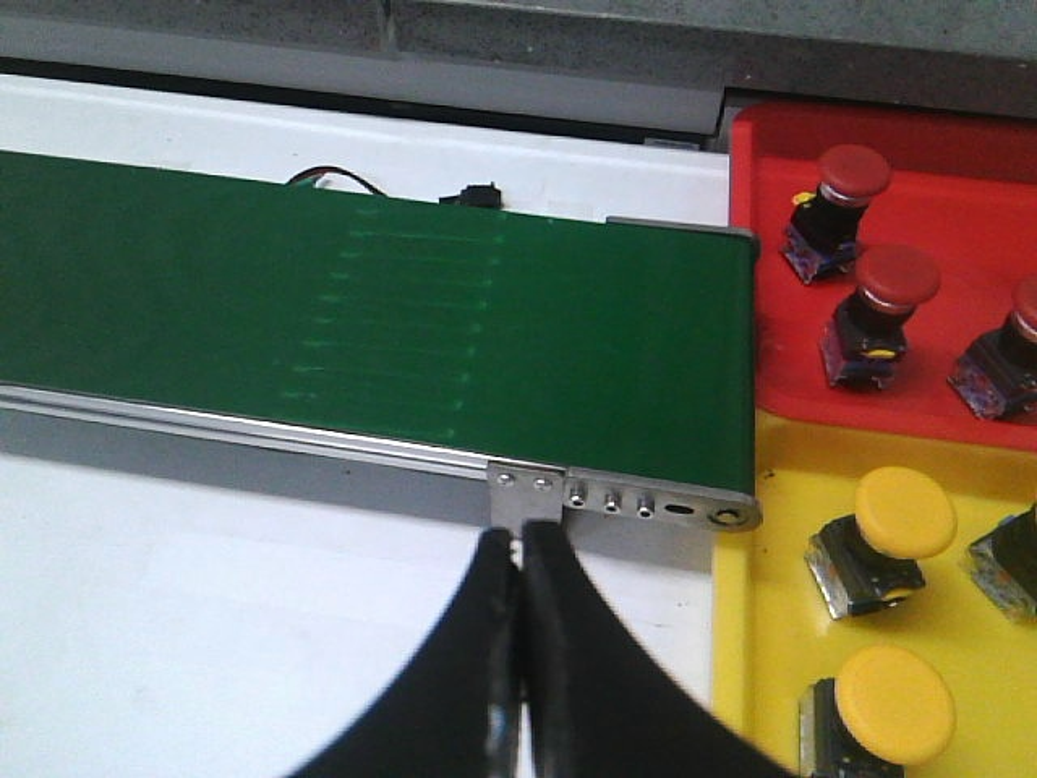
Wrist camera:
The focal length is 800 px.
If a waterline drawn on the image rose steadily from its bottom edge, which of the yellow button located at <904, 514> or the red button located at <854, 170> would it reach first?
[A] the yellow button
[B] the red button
[A]
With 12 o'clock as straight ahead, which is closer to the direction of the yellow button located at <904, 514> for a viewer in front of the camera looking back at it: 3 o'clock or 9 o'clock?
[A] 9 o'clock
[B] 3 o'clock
[A]
